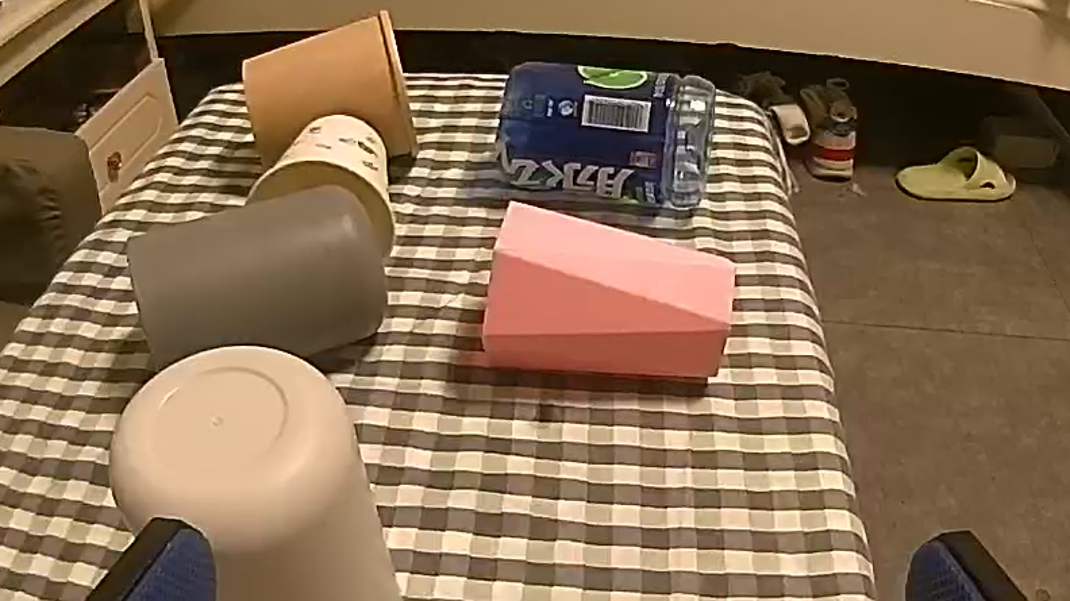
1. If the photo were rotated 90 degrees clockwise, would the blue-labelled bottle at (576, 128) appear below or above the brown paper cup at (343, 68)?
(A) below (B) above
(A) below
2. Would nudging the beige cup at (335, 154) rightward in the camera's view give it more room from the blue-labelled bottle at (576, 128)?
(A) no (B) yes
(A) no
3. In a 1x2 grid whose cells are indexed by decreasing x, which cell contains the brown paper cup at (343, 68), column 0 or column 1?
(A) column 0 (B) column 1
(B) column 1
